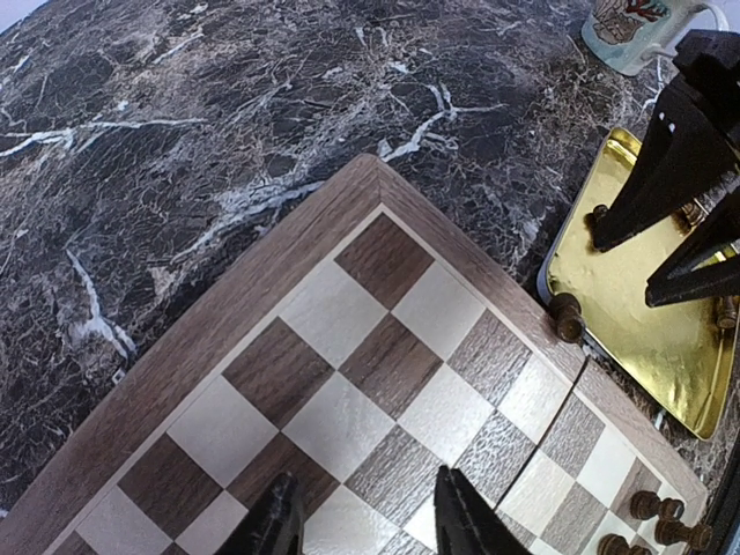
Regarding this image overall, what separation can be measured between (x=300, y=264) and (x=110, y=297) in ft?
0.332

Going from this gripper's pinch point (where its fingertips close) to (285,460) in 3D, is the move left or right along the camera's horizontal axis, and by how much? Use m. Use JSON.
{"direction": "left", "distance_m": 0.029}

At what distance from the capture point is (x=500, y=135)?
234 mm

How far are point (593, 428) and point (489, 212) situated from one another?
127 mm

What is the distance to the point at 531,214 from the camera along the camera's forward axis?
218mm

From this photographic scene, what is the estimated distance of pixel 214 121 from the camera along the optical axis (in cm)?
20.7

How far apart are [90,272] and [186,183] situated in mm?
69

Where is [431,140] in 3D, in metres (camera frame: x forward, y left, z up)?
(0.223, -0.042, 0.082)

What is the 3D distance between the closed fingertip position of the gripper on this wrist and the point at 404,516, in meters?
0.054

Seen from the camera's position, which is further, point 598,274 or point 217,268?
point 598,274

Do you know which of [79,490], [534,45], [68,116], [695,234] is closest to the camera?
[79,490]

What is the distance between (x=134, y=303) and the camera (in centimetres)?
16.9

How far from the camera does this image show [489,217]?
0.212m

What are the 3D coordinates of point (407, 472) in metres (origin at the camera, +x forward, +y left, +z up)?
(0.136, -0.018, -0.072)

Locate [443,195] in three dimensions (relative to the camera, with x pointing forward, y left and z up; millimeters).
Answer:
(212, -46, 46)

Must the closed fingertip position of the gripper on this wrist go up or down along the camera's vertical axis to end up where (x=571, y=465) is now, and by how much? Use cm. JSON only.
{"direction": "down", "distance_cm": 2.9}

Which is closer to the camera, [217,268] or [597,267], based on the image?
[217,268]

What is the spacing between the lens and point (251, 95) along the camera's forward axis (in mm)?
217

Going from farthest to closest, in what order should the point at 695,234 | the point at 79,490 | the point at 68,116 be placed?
the point at 68,116 > the point at 695,234 > the point at 79,490

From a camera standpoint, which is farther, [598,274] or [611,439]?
[598,274]

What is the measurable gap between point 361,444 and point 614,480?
0.128 meters

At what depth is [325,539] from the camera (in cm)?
12.4

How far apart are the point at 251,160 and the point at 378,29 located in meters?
0.149

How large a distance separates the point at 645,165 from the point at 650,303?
0.063 m

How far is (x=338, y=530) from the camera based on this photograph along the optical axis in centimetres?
12.6

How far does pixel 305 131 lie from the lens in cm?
21.3

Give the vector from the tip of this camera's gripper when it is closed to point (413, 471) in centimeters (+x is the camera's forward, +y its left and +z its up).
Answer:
(4.5, -1.8, -1.8)
